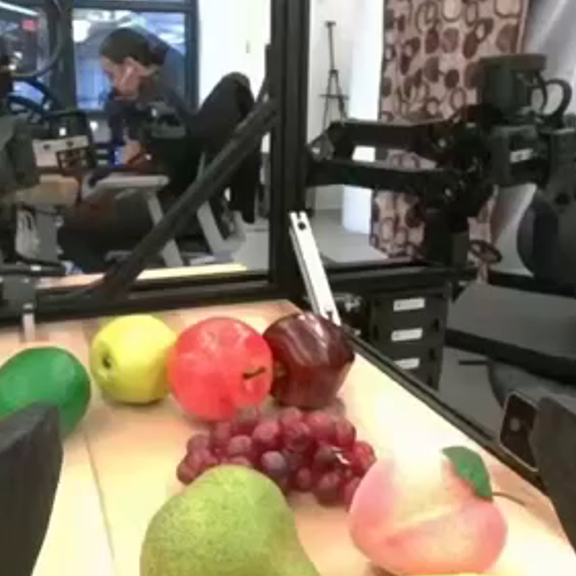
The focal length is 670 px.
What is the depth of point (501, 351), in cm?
139.3
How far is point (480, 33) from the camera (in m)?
2.940
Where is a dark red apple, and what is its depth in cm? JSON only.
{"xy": [308, 341], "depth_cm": 54.4}
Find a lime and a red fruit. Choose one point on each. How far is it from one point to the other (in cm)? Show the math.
Lime: at (39, 376), depth: about 48.3 cm
Red fruit: at (218, 367), depth: about 50.0 cm
Difference in the image plane: about 12.9 cm
Depth difference = 50.0 - 48.3 = 1.7 cm
Straight-line distance = sqrt(difference in the image plane^2 + depth difference^2) = sqrt(12.9^2 + 1.7^2) = 13.0 cm
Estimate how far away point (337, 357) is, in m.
0.548
